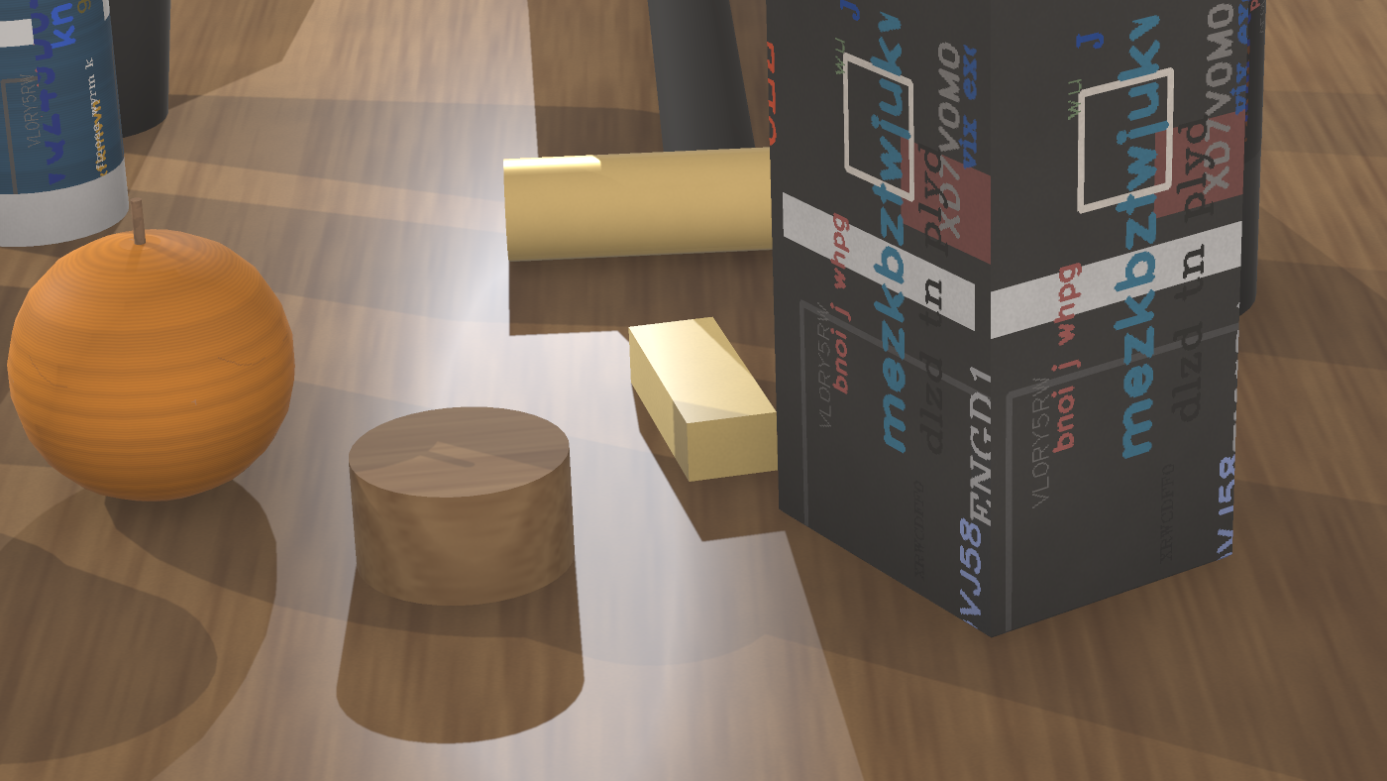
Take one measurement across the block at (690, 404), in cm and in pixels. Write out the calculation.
Actual size: about 2.5 cm
Opposite edges: (656, 425), (748, 371)
Apparent size = sqrt((748 - 656)^2 + (425 - 371)^2) = 107 px
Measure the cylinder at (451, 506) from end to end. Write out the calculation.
Actual size: about 4.6 cm
Opposite edges: (352, 512), (571, 499)
Apparent size = sqrt((571 - 352)^2 + (512 - 499)^2) = 219 px
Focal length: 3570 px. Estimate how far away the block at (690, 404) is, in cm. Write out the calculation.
Depth = focal length * actual size / apparent size = 3570 * 2.5 / 107 = 83.4 cm
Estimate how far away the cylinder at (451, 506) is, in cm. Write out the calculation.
Depth = focal length * actual size / apparent size = 3570 * 4.6 / 219 = 75.0 cm
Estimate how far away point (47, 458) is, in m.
0.793
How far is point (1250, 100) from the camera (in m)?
0.865
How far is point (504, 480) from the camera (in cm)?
74.9
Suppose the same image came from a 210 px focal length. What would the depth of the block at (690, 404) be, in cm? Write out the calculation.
Depth = focal length * actual size / apparent size = 210 * 2.5 / 107 = 4.9 cm
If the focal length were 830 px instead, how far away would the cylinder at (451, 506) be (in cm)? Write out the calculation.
Depth = focal length * actual size / apparent size = 830 * 4.6 / 219 = 17.4 cm
